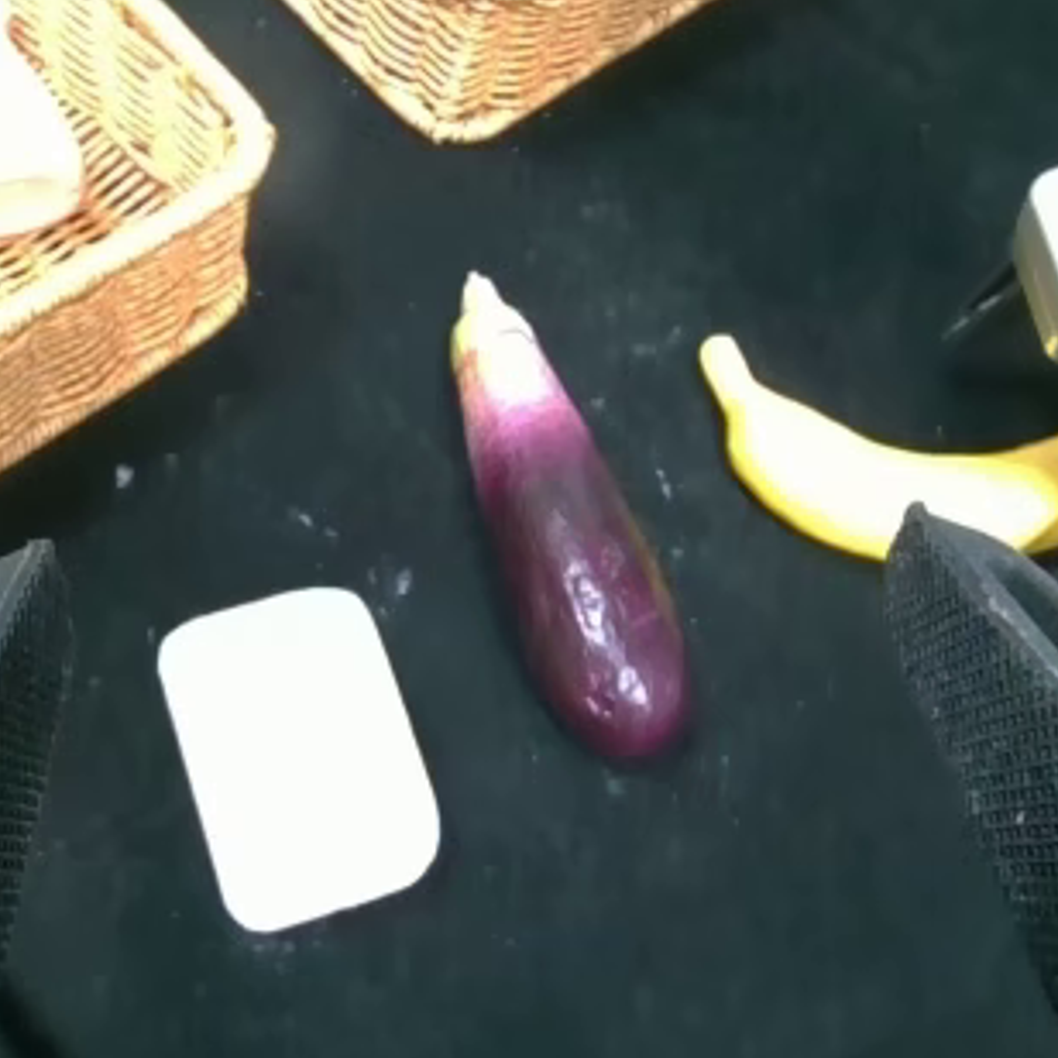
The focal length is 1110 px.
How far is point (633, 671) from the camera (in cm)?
30.8
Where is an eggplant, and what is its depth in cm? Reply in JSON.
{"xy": [589, 589], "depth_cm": 31.3}
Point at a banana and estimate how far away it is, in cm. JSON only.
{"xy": [1039, 496], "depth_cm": 36.7}
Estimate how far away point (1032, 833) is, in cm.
9.6
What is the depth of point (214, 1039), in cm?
28.1
